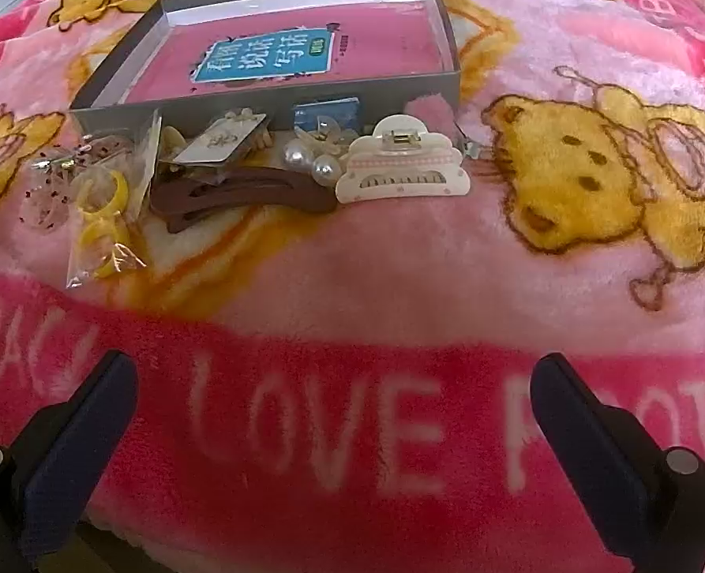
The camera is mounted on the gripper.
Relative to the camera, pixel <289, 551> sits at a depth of seven inches.
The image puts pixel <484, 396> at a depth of eight inches.
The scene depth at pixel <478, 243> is ten inches.
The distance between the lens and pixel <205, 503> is eight inches.
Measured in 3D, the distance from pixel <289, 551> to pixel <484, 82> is thirteen inches.
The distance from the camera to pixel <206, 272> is ten inches.
